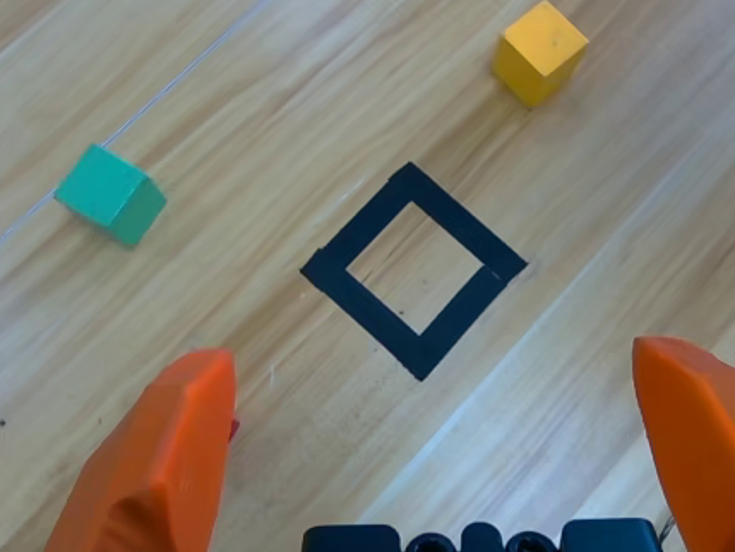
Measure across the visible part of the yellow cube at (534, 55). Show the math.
Real size ~ 5.2 cm
Edges: (506, 84), (568, 23)
Size in pixels = sqrt((568 - 506)**2 + (84 - 23)**2) = 87 px
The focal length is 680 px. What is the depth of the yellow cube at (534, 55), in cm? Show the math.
Depth = focal length * real size / size in pixels = 680 * 5.2 / 87 = 40.6 cm
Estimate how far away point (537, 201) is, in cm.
43.5
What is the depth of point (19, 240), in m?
0.425
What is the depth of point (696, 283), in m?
0.424
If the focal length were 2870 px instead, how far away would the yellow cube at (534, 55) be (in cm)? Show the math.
Depth = focal length * real size / size in pixels = 2870 * 5.2 / 87 = 171.5 cm
